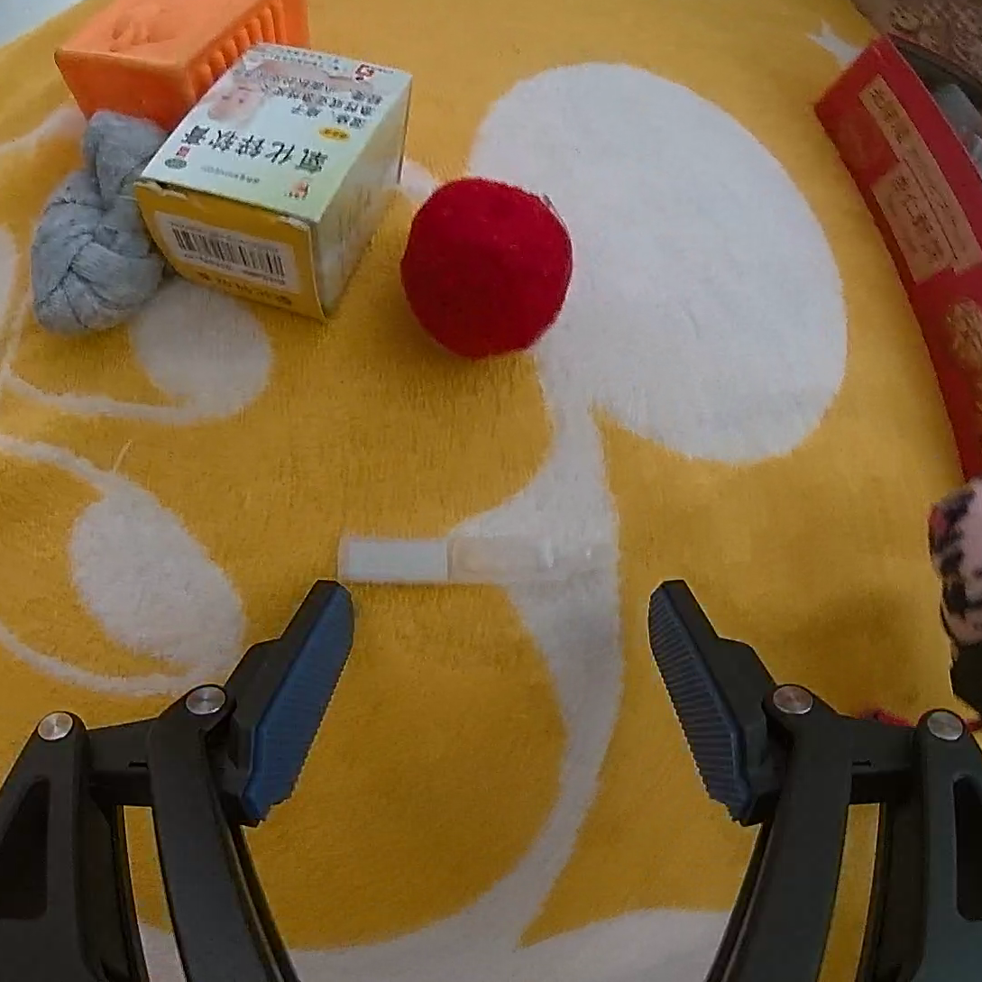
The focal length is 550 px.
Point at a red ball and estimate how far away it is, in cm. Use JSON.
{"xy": [486, 265], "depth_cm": 11.0}
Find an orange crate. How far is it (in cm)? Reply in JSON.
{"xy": [187, 35], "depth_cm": 9.1}
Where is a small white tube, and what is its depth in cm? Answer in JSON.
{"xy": [448, 558], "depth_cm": 12.7}
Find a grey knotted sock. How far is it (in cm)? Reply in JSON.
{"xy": [92, 252], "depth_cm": 9.7}
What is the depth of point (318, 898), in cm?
10.0
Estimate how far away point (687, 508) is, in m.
0.141
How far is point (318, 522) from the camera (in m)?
0.123
